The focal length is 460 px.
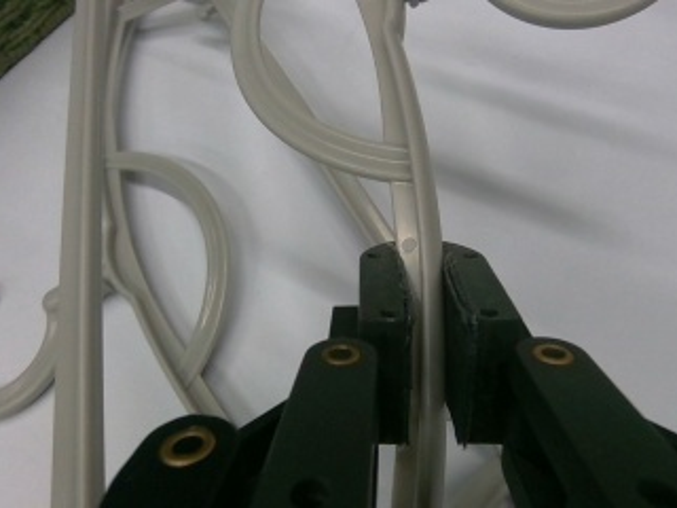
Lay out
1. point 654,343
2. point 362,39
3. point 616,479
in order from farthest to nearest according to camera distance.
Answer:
point 362,39 → point 654,343 → point 616,479

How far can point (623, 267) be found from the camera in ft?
0.526

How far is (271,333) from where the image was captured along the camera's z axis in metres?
0.180

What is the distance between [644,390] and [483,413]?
0.357ft

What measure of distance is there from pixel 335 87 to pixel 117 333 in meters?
0.148

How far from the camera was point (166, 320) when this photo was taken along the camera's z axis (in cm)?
19.1

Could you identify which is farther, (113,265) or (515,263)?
(113,265)

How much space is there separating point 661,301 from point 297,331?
0.132m

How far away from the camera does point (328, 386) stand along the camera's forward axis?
0.211 feet

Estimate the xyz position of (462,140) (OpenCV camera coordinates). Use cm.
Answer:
(5.5, -5.0, 19.8)

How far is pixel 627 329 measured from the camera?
0.152m

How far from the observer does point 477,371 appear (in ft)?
0.229

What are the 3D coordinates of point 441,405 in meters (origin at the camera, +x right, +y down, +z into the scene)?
(0.020, 0.029, 0.086)

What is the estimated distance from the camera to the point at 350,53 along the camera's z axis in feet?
0.770

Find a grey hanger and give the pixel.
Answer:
(415, 159)

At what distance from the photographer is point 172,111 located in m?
0.243

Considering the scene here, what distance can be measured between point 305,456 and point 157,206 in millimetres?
189

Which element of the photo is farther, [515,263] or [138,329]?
[138,329]
